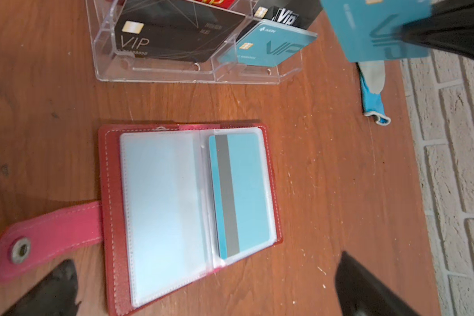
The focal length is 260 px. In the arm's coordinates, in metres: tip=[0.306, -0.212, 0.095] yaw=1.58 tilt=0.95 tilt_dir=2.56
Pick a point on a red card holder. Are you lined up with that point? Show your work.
Red card holder: pixel (110, 200)
Going straight down, the gripper lands at: (124, 245)
Offset right in the image ≈ -0.010 m
Offset up in the image ≈ 0.023 m
Image right, in the arm's axes = (cos(yaw), sin(yaw)) = (cos(1.58), sin(1.58)) = (-0.009, 1.000)
Image up, in the arm's axes = (-sin(yaw), cos(yaw)) = (-1.000, -0.009)
Move = offset right × image right + offset up × image up = -0.010 × (-0.009, 1.000) + 0.023 × (-1.000, -0.009) = (-0.023, -0.010) m
Target = tip + move = (0.306, -0.212) + (-0.023, -0.010) = (0.283, -0.222) m
Distance to move = √((-0.023)² + (-0.010)²) = 0.025 m
Lined up (within 0.02 m)? 0.025 ≥ 0.02, so no
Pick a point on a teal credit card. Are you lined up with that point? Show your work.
Teal credit card: pixel (246, 196)
Going straight down, the gripper lands at: (124, 245)
Offset right in the image ≈ 0.100 m
Offset up in the image ≈ 0.025 m
Image right, in the arm's axes = (cos(yaw), sin(yaw)) = (cos(1.58), sin(1.58)) = (-0.009, 1.000)
Image up, in the arm's axes = (-sin(yaw), cos(yaw)) = (-1.000, -0.009)
Move = offset right × image right + offset up × image up = 0.100 × (-0.009, 1.000) + 0.025 × (-1.000, -0.009) = (-0.026, 0.100) m
Target = tip + move = (0.306, -0.212) + (-0.026, 0.100) = (0.280, -0.112) m
Distance to move = √((-0.026)² + 0.100²) = 0.103 m
Lined up (within 0.02 m)? 0.103 ≥ 0.02, so no
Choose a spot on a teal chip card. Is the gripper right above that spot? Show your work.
Teal chip card: pixel (372, 17)
Going straight down, the gripper lands at: (124, 245)
Offset right in the image ≈ 0.114 m
Offset up in the image ≈ 0.132 m
Image right, in the arm's axes = (cos(yaw), sin(yaw)) = (cos(1.58), sin(1.58)) = (-0.009, 1.000)
Image up, in the arm's axes = (-sin(yaw), cos(yaw)) = (-1.000, -0.009)
Move = offset right × image right + offset up × image up = 0.114 × (-0.009, 1.000) + 0.132 × (-1.000, -0.009) = (-0.133, 0.113) m
Target = tip + move = (0.306, -0.212) + (-0.133, 0.113) = (0.173, -0.099) m
Distance to move = √((-0.133)² + 0.113²) = 0.175 m
Lined up (within 0.02 m)? 0.175 ≥ 0.02, so no
